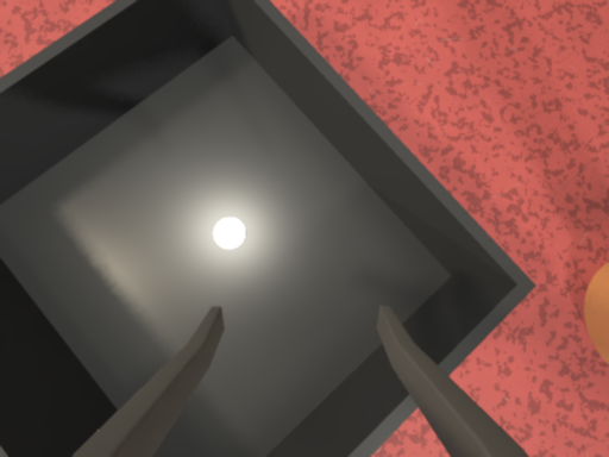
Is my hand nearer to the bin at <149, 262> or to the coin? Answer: The coin
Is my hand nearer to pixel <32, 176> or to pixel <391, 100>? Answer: Pixel <391, 100>
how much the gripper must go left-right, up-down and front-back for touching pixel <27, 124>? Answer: 15.8 centimetres left; 7.7 centimetres up; 7.4 centimetres forward
